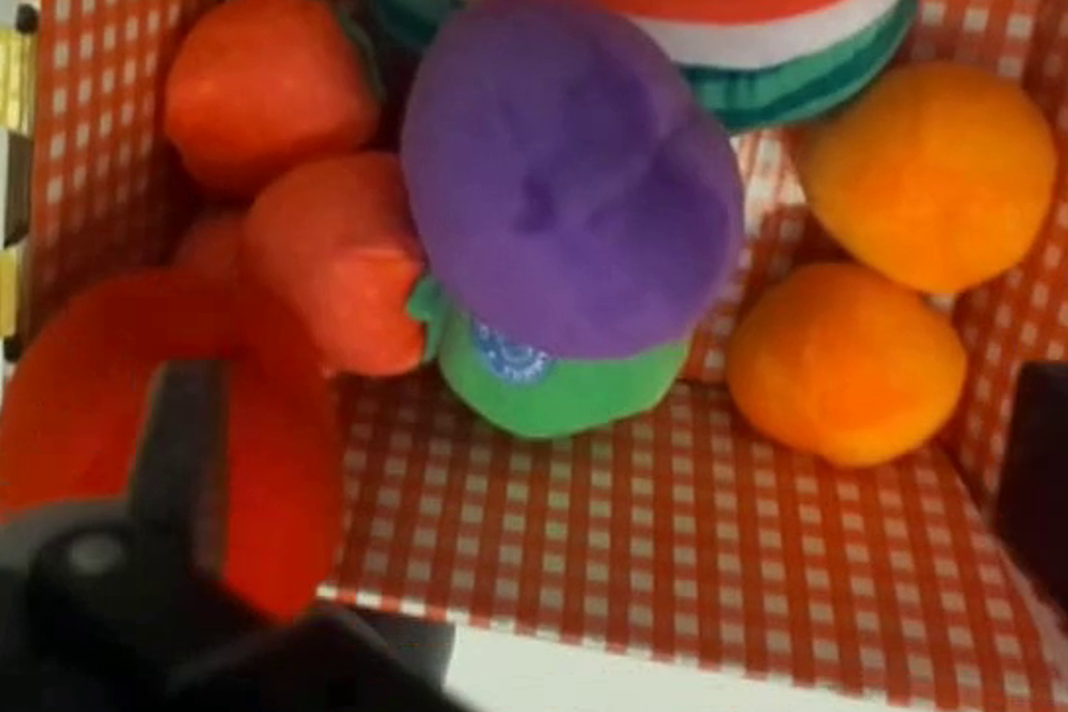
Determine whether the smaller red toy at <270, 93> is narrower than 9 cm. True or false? True
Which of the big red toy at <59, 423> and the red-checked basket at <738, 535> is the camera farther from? The red-checked basket
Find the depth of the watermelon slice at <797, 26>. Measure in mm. 327 mm
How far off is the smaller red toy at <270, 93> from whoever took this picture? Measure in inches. 13.3 in
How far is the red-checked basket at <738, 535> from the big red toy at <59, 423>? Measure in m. 0.177 m
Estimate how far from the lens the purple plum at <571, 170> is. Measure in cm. 28.0 cm
